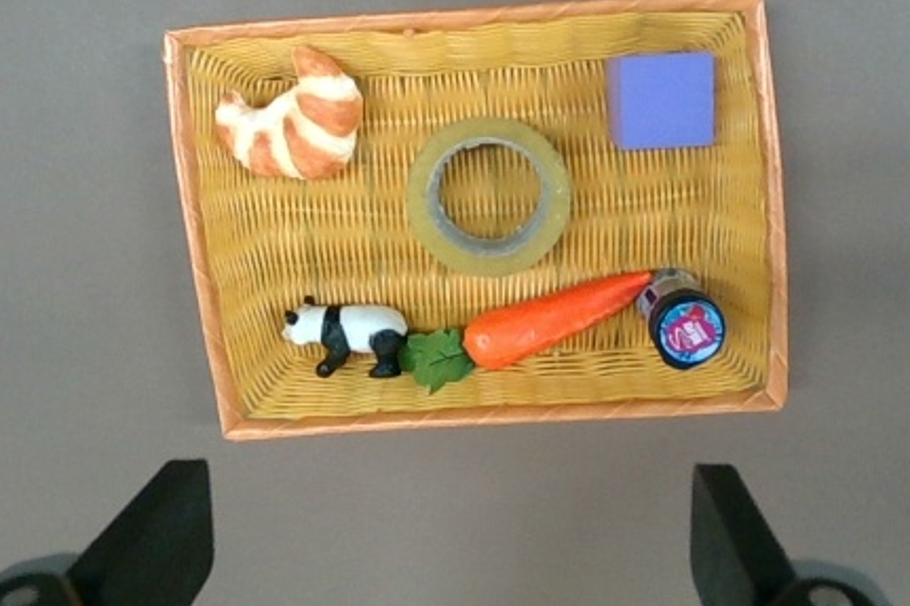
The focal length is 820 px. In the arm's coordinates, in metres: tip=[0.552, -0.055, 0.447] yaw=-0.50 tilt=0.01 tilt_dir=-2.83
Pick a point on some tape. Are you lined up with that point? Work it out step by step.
Tape: at (486, 197)
Going straight down, the gripper lands at: (495, 228)
Error right in the image ≈ -0.006 m
Error up in the image ≈ 0.024 m
Image right, in the arm's axes = (cos(yaw), sin(yaw)) = (cos(-0.50), sin(-0.50)) = (0.878, -0.479)
Image up, in the arm's axes = (-sin(yaw), cos(yaw)) = (0.479, 0.878)
Move = error right × image right + error up × image up = -0.006 × (0.878, -0.479) + 0.024 × (0.479, 0.878) = (0.006, 0.024) m
Target = tip + move = (0.552, -0.055) + (0.006, 0.024) = (0.558, -0.031) m
Length of the move = √(0.006² + 0.024²) = 0.025 m
Lined up (within 0.02 m)? 0.025 ≥ 0.02, so no
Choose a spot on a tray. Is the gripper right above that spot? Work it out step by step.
Tray: at (199, 235)
Going straight down, the gripper lands at: (495, 228)
Error right in the image ≈ -0.199 m
Error up in the image ≈ 0.008 m
Image right, in the arm's axes = (cos(yaw), sin(yaw)) = (cos(-0.50), sin(-0.50)) = (0.878, -0.479)
Image up, in the arm's axes = (-sin(yaw), cos(yaw)) = (0.479, 0.878)
Move = error right × image right + error up × image up = -0.199 × (0.878, -0.479) + 0.008 × (0.479, 0.878) = (-0.171, 0.102) m
Target = tip + move = (0.552, -0.055) + (-0.171, 0.102) = (0.381, 0.047) m
Length of the move = √((-0.171)² + 0.102²) = 0.199 m
Lined up (within 0.02 m)? 0.199 ≥ 0.02, so no
